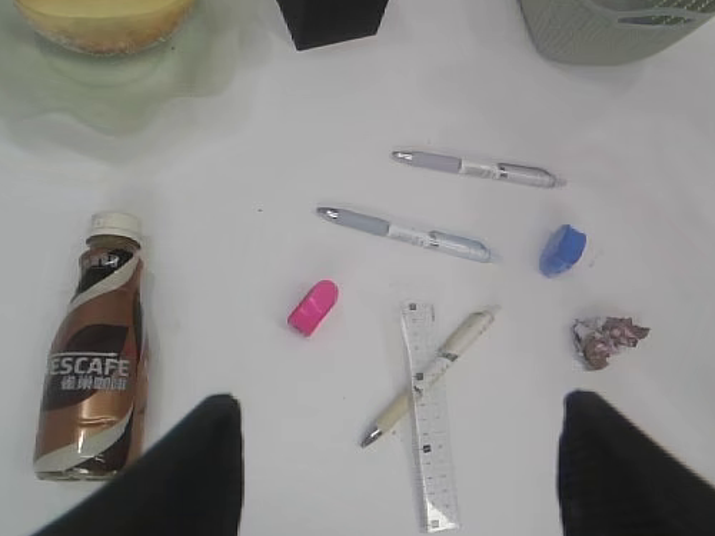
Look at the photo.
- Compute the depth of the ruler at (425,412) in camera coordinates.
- The camera is 49.6 centimetres from the ruler at (425,412).
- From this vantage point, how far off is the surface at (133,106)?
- Depth: 51.7 centimetres.
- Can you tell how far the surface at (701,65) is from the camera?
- 64.7 centimetres, roughly.
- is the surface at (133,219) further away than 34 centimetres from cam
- yes
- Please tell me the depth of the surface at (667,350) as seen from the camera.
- The depth is 55.7 centimetres.
